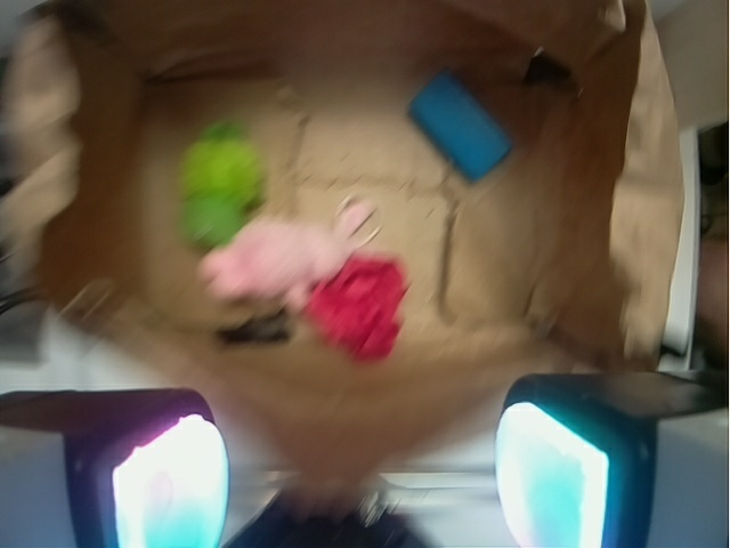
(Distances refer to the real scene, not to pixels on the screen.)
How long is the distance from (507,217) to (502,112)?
74 mm

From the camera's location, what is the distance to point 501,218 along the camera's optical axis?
25.8cm

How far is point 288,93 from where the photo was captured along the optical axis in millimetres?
263

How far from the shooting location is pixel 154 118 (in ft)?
0.840

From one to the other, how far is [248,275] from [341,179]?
0.300ft

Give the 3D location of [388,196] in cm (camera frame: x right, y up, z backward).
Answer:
(2.9, 5.7, -26.0)

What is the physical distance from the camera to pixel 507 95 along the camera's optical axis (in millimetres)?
257

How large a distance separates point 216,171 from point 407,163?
0.131 m

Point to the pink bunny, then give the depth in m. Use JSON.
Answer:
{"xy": [280, 260], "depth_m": 0.249}

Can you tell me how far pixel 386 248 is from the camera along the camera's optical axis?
25.8cm

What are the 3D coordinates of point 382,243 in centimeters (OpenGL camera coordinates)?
(2.5, 2.4, -25.9)

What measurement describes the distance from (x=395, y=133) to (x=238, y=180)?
0.113m

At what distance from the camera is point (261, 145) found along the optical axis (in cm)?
26.1

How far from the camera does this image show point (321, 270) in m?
0.250

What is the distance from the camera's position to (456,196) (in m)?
0.260
